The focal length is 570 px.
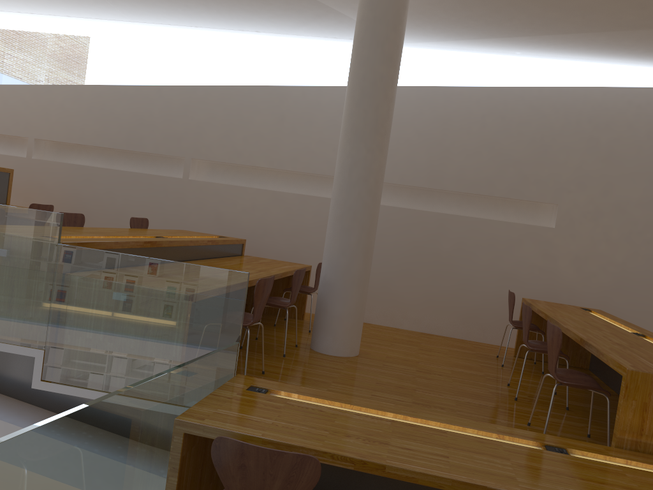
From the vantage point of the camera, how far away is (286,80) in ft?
22.5

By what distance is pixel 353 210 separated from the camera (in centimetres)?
468

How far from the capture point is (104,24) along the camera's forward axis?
23.9ft

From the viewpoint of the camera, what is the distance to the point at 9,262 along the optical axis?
3.16 metres

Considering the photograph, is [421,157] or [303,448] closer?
[303,448]

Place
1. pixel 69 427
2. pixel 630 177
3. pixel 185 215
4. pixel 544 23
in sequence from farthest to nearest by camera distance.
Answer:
pixel 185 215 > pixel 630 177 > pixel 544 23 > pixel 69 427

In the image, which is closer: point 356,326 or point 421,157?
point 356,326

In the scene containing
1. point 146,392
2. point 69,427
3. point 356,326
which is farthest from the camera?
point 356,326

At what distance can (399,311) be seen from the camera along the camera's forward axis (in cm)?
651

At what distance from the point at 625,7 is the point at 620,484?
4.05 metres

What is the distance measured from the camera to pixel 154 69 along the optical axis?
7157 mm

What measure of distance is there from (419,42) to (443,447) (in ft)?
16.6

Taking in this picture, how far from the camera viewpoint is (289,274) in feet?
17.3

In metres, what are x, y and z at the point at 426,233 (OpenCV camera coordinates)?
(1.14, -0.13, 6.45)

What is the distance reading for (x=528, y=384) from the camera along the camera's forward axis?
4.69m

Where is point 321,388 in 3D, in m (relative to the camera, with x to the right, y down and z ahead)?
(-0.03, 0.95, 3.76)

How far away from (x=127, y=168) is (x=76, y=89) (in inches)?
46.2

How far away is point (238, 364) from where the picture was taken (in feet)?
13.3

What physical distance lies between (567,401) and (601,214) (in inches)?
110

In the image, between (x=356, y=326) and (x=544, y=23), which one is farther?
(x=544, y=23)

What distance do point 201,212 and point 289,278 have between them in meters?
1.54

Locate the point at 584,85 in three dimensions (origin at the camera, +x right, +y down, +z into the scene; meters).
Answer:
(2.84, -1.76, 6.23)

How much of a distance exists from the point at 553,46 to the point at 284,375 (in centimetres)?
442
